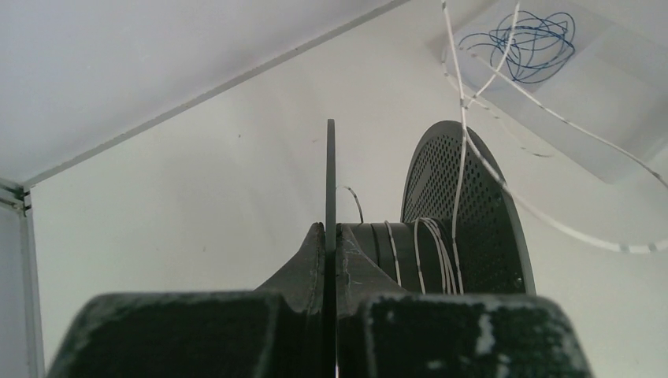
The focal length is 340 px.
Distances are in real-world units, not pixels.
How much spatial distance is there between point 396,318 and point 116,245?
0.566 meters

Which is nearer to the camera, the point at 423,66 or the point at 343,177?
the point at 343,177

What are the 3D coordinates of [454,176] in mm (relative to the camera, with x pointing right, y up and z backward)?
(58, 7, -165)

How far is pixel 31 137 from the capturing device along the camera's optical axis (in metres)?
0.521

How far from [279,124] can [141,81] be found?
230mm

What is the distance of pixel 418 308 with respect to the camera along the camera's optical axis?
33 millimetres

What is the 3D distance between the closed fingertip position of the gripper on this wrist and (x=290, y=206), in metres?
0.333

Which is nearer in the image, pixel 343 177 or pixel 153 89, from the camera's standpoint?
pixel 343 177

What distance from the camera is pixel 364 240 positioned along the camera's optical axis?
0.595ft

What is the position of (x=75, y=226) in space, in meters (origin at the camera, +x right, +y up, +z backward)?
(-0.399, -0.056, -0.513)

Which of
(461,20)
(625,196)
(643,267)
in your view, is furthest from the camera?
(461,20)

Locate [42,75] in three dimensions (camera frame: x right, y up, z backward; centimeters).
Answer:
(-40.2, 15.8, -46.0)

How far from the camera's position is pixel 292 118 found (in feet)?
1.769

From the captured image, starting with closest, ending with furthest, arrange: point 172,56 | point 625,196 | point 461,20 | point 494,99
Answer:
point 625,196 < point 494,99 < point 172,56 < point 461,20

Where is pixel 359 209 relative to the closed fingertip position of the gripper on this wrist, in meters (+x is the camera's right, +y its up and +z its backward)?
(0.034, -0.009, -0.309)

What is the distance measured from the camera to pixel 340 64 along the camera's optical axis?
22.53 inches

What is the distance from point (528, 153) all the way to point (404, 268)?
378mm

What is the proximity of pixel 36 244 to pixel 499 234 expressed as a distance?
649 millimetres

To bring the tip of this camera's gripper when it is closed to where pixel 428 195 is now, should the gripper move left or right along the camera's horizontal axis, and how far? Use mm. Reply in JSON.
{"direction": "right", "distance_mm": 56}

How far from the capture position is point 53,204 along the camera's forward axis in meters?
0.537

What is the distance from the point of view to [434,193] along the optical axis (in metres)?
0.189

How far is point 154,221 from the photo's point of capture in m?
0.497

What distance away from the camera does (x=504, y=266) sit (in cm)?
12.3

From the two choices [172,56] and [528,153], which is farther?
[172,56]

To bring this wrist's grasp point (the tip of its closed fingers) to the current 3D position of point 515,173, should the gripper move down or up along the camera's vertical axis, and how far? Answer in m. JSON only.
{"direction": "up", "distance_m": 0.040}

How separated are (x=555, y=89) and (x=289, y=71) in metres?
0.416

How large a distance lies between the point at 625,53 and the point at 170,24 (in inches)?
26.35
